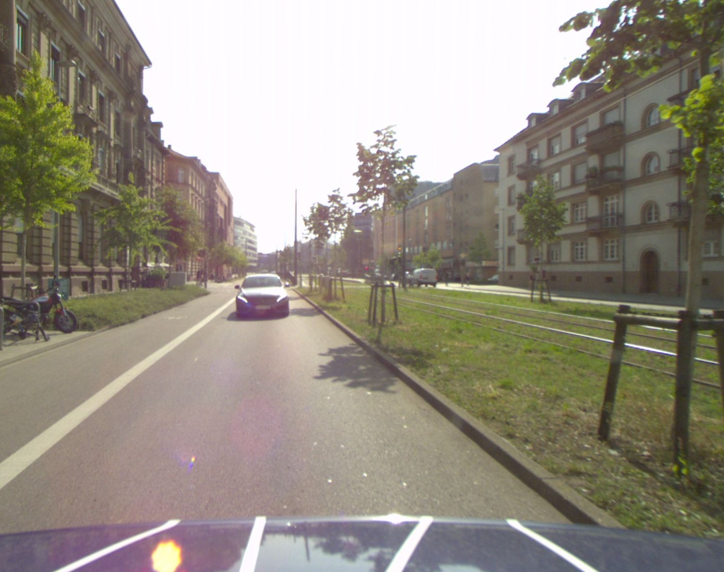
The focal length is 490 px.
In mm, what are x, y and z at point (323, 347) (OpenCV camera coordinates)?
(-1108, 1559, 12485)

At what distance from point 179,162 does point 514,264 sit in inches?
1604

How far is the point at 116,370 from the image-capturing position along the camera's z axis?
7.74 meters

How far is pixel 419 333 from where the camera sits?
15.8 m

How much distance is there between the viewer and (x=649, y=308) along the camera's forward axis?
33.2 m

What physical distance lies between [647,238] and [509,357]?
2988 centimetres

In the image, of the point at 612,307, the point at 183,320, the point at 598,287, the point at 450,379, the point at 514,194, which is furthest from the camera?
the point at 514,194

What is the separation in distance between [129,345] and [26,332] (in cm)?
219

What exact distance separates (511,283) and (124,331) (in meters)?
47.9

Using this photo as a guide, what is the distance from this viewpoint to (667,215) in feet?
116

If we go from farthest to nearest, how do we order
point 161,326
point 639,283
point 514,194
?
point 514,194 → point 639,283 → point 161,326

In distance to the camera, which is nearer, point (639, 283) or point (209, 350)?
point (209, 350)

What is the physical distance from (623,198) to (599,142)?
470 centimetres

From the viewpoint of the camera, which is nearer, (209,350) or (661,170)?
(209,350)

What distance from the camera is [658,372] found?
409cm

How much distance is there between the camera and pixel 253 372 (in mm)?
9159

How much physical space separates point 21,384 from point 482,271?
80.3 meters

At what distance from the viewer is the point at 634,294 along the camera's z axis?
126 feet

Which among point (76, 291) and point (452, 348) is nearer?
point (452, 348)

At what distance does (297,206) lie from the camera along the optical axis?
49.6m

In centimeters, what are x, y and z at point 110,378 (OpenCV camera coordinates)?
(-400, 147, 712)

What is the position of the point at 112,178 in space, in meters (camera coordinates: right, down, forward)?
(-16.88, -7.20, 30.09)

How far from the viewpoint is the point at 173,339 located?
454 inches
